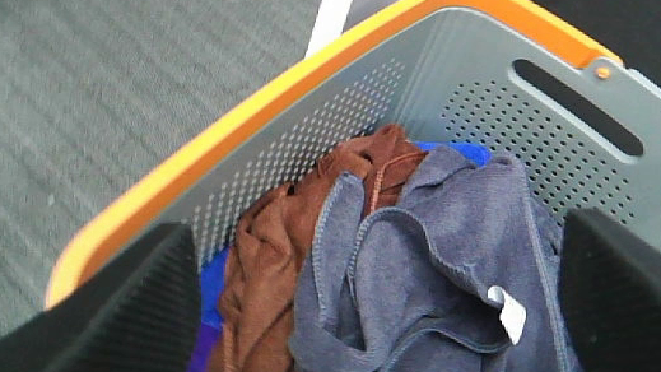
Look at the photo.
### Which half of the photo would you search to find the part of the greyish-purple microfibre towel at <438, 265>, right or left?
Right

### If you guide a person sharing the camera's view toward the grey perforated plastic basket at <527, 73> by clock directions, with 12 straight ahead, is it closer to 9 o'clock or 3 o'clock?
3 o'clock

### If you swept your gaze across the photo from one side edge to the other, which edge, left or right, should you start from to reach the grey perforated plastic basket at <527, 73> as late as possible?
Left

